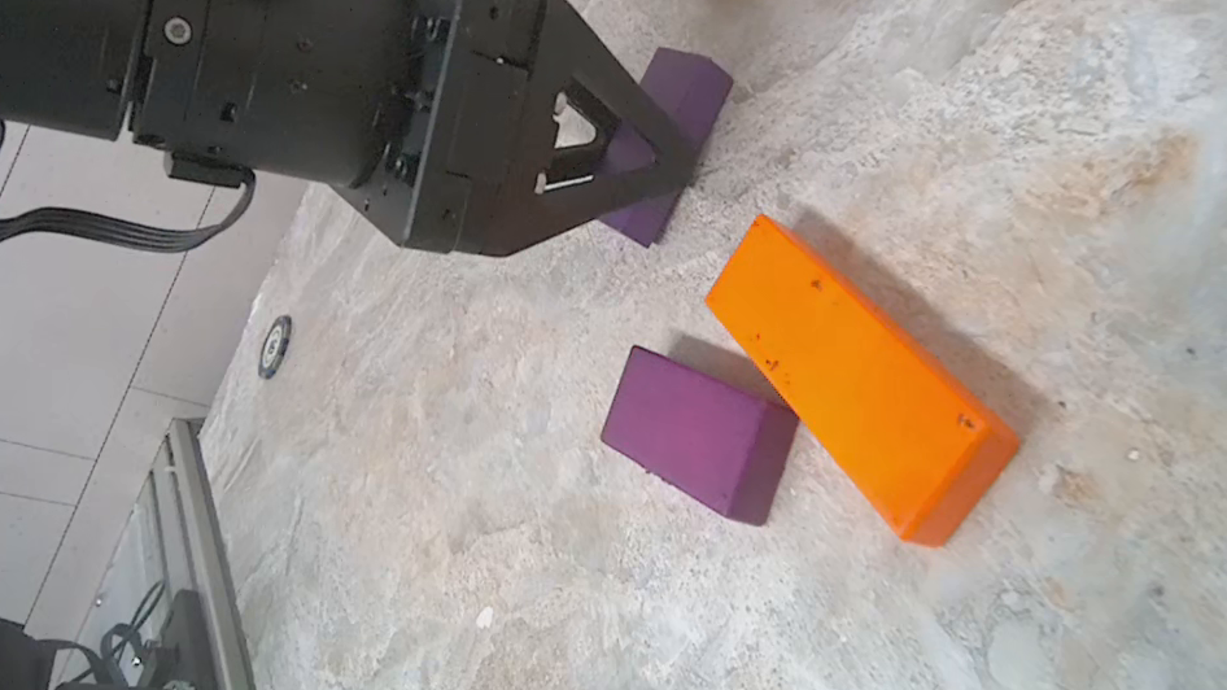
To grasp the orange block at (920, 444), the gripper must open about 3.0 centimetres.
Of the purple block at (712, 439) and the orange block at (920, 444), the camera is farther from the purple block.
